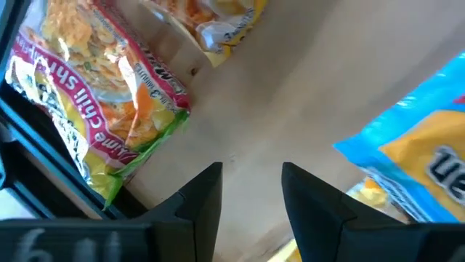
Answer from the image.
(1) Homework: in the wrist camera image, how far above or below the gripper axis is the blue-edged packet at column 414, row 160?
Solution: Looks like 1.1 cm up.
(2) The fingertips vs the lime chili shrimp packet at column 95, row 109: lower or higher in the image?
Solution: The fingertips are lower in the image.
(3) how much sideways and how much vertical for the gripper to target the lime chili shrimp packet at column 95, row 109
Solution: Correction is 9.4 cm to the left and 2.1 cm up.
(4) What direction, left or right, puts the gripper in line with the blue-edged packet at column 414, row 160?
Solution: Right, I think.
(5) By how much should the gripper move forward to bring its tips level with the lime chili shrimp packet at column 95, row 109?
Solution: Approximately 4.0 cm.
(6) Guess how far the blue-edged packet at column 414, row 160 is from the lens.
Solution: It's about 9.7 cm away.
